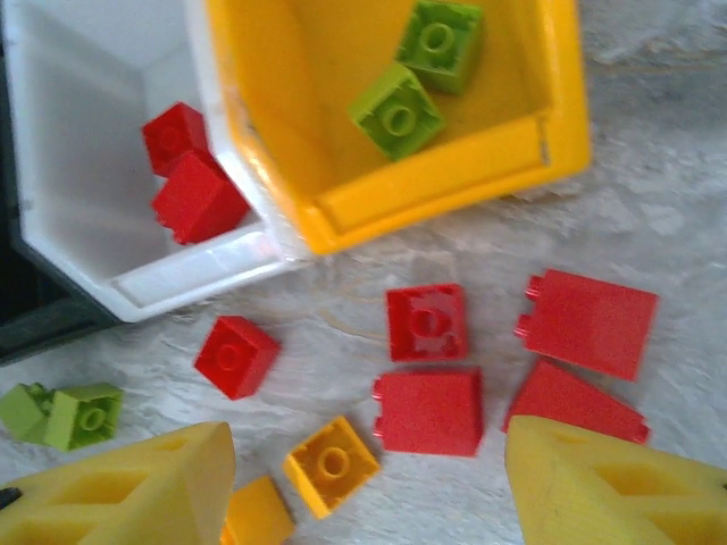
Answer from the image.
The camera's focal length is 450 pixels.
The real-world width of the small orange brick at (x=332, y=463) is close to 39mm.
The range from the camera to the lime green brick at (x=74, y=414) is 251mm.
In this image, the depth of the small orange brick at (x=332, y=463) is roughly 206mm.
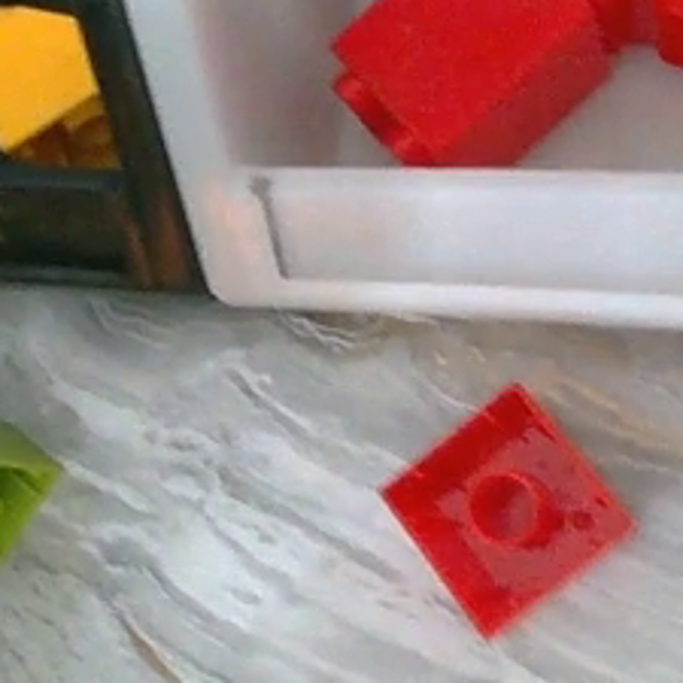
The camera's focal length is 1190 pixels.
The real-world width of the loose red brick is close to 32mm.
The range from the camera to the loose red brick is 206mm.
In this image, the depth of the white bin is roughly 195mm.
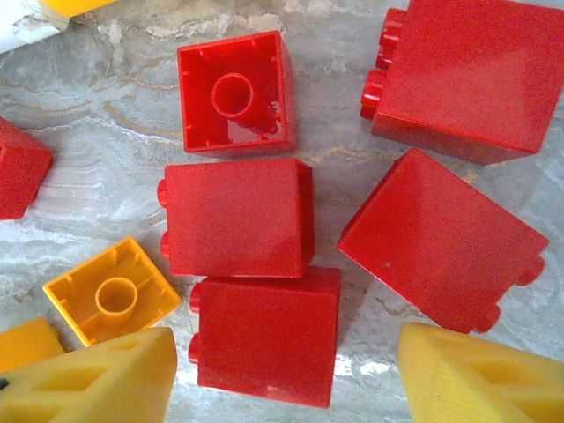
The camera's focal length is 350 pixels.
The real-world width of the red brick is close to 39mm.
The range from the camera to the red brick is 93mm.
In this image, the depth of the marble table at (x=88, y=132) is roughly 137mm.
